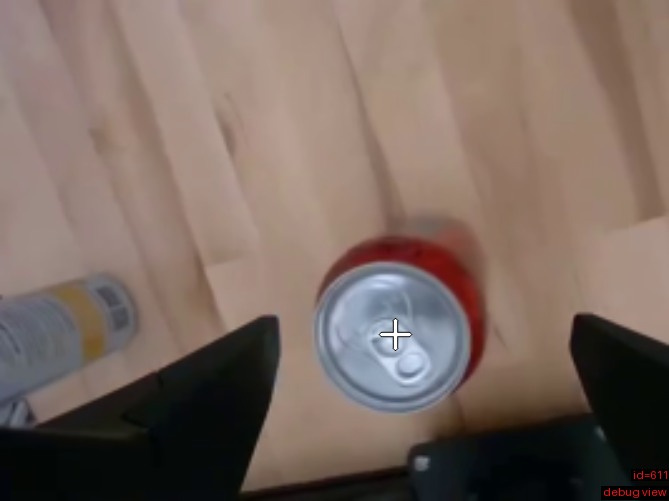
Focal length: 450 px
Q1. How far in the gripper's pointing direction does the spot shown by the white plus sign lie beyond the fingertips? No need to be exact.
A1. The gripper's remaining advance to be level with the spot shown by the white plus sign is 37 millimeters.

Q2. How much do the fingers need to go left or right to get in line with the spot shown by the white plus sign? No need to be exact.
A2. Compared with the fingertips, the spot shown by the white plus sign sits off to the side by 8 millimeters left.

